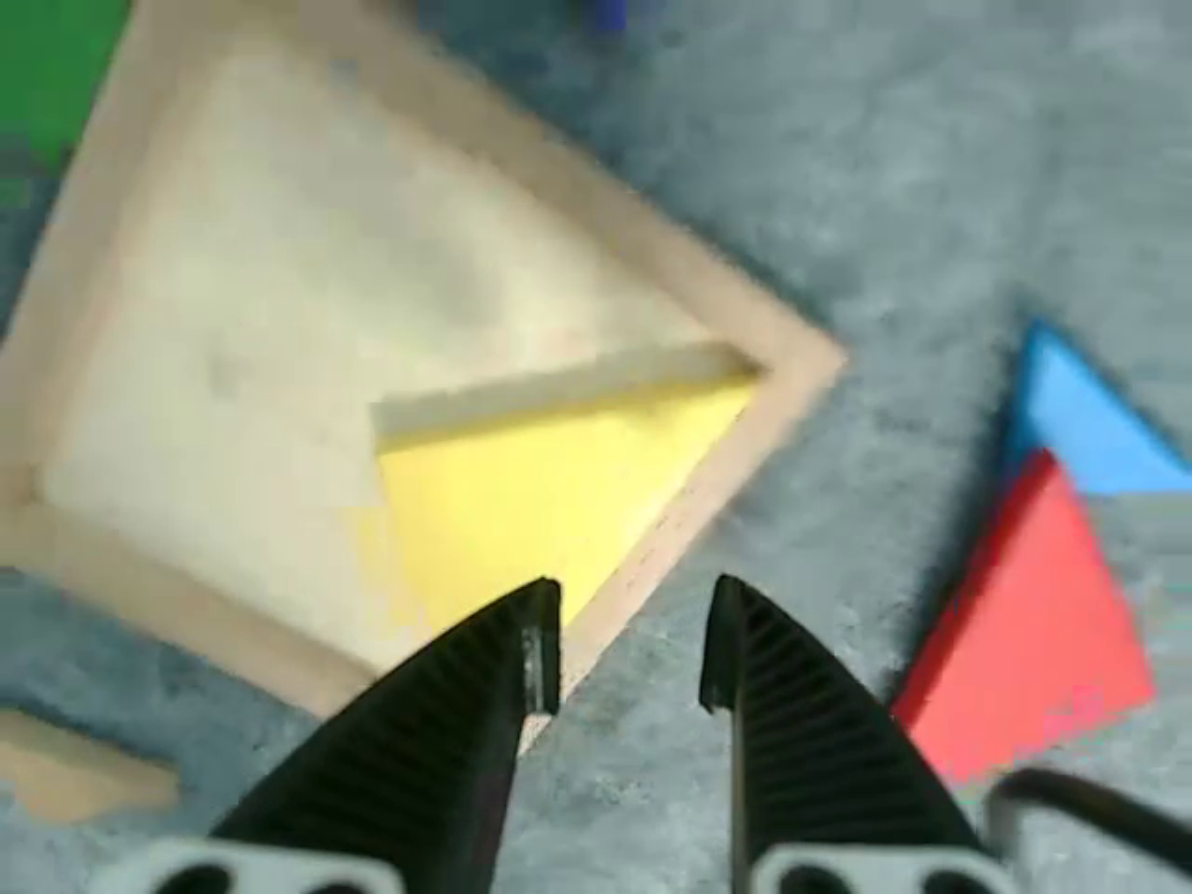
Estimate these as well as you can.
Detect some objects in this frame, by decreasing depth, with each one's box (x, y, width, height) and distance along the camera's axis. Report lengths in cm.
1. wooden block: [0, 710, 177, 113]; 18.3 cm
2. red triangle block: [892, 451, 261, 331]; 16.6 cm
3. yellow triangle block: [380, 374, 374, 261]; 15.4 cm
4. blue triangle block: [1002, 322, 190, 173]; 14.8 cm
5. wooden block: [0, 0, 844, 713]; 14.4 cm
6. green block: [0, 0, 129, 166]; 12.8 cm

